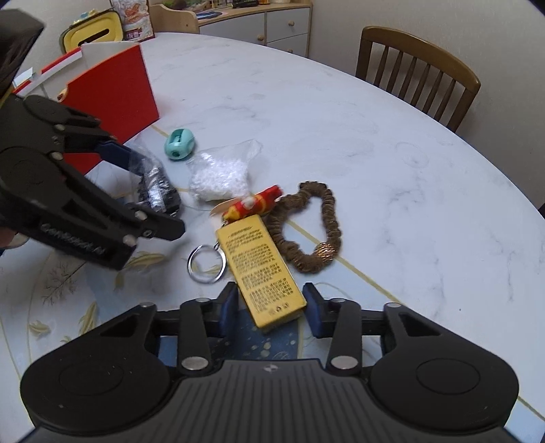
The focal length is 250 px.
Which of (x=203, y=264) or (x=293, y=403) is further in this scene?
(x=203, y=264)

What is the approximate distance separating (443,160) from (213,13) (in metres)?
0.79

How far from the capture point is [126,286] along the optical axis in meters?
0.17

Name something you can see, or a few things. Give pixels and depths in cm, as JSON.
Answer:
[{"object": "yellow box", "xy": [264, 269], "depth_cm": 14.5}]

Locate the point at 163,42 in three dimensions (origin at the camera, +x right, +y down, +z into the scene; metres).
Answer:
(-0.287, -0.498, 0.508)

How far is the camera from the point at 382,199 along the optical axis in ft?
0.72

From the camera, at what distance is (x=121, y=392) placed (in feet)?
0.13

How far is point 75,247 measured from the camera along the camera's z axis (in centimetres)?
9.4

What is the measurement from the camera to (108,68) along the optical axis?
0.19 meters

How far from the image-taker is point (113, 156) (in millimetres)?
169

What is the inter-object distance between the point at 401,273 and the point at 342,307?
0.12 metres

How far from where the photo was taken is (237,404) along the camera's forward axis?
1.71 inches

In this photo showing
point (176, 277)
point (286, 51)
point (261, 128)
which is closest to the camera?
point (176, 277)

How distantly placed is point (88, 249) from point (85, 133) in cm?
10.0

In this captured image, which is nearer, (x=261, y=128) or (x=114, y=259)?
(x=114, y=259)

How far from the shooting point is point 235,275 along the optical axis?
0.470 ft

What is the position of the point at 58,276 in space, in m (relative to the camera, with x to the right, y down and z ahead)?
(-0.195, 0.045, 0.172)

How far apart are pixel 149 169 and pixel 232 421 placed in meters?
0.18
